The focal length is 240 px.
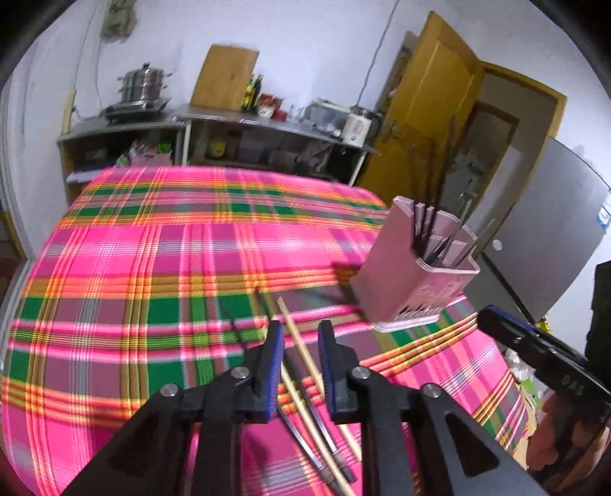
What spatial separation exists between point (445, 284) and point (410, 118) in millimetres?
1544

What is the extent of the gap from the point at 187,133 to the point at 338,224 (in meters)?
0.94

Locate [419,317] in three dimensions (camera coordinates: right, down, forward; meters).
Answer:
(0.170, 0.074, 0.307)

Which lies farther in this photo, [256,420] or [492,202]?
[492,202]

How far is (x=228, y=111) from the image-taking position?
3.597ft

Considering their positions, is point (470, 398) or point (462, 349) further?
point (462, 349)

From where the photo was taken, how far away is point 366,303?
0.30 metres

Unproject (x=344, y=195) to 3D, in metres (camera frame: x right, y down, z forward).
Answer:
(0.111, -0.188, 0.597)

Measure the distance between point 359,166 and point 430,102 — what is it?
0.79m

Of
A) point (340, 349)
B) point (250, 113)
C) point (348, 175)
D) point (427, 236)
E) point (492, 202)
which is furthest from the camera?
point (492, 202)

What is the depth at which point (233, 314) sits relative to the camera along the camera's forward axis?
0.788 feet

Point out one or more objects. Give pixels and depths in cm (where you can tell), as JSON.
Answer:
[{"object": "steamer pot", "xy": [143, 82]}, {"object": "yellow door", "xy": [427, 114], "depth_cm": 124.4}]

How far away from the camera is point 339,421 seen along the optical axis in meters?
0.07

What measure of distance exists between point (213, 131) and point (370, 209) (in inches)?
45.22

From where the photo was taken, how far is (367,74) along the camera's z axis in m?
1.25

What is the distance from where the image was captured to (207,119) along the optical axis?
873mm

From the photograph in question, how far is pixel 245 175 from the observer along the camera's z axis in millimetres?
506

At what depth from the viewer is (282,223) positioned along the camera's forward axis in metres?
0.39
